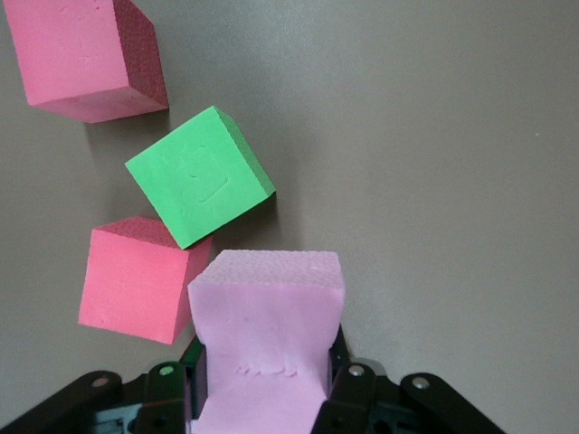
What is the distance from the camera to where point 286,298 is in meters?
0.131

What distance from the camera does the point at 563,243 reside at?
265mm

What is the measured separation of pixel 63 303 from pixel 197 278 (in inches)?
8.14

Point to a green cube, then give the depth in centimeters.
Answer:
(200, 176), 20.0 centimeters

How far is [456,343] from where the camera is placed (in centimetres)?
27.7

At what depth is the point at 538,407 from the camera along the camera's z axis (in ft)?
0.934

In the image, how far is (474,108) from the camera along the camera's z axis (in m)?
0.251

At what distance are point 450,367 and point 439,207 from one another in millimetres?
131

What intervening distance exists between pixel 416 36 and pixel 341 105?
0.070 meters

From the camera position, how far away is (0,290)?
0.898ft

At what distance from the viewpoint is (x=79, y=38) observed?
190 millimetres

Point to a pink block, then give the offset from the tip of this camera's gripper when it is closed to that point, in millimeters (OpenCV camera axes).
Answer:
(267, 335), offset (1, -18, -31)

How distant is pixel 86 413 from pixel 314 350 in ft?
0.249

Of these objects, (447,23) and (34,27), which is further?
(447,23)

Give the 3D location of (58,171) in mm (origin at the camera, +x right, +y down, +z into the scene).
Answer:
(-175, -37, 260)

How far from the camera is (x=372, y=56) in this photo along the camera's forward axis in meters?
0.246

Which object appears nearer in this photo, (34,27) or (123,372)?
(34,27)

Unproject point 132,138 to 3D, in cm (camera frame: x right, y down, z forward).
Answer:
(-11.7, -6.0, 25.6)
